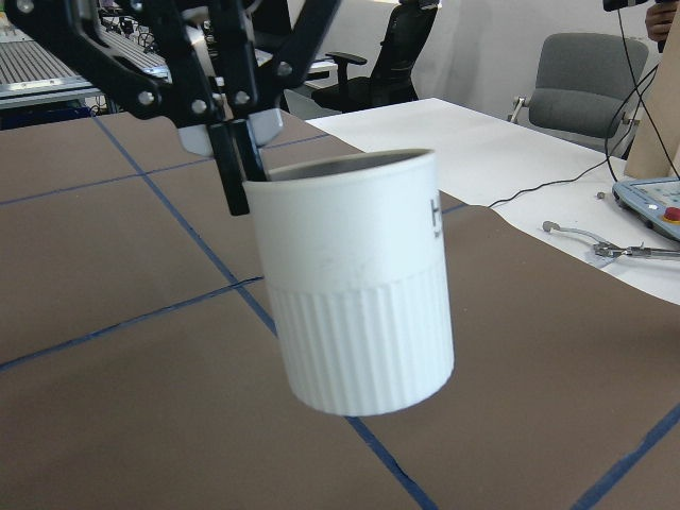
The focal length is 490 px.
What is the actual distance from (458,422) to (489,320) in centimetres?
15.2

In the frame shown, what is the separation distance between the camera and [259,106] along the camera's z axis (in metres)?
0.20

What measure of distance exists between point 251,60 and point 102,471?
1.143ft

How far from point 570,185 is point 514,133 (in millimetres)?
353

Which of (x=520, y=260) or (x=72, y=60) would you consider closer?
(x=72, y=60)

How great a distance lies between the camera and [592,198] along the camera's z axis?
1.04 m

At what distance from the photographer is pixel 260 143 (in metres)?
0.20

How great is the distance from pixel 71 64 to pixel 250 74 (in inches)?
2.54

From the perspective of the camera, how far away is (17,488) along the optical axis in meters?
0.37

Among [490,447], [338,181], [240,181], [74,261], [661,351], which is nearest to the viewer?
[338,181]

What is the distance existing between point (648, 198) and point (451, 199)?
45.9 cm

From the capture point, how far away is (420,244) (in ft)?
0.63

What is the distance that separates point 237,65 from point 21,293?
525 millimetres

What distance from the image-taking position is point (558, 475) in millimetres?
387

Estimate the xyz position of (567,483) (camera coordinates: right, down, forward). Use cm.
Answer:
(17.6, 17.9, 38.1)

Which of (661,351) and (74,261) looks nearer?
(661,351)

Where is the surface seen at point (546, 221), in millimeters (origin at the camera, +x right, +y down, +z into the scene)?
(396, -62, 948)

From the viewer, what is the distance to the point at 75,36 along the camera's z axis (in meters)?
0.18

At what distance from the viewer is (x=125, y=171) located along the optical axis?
2.893ft

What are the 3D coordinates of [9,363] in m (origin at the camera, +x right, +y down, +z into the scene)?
(-0.328, 0.109, 0.482)

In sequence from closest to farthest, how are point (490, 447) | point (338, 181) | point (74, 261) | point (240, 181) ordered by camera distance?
1. point (338, 181)
2. point (240, 181)
3. point (490, 447)
4. point (74, 261)

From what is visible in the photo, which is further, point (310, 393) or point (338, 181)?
point (310, 393)

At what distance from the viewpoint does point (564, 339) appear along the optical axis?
52.2 cm
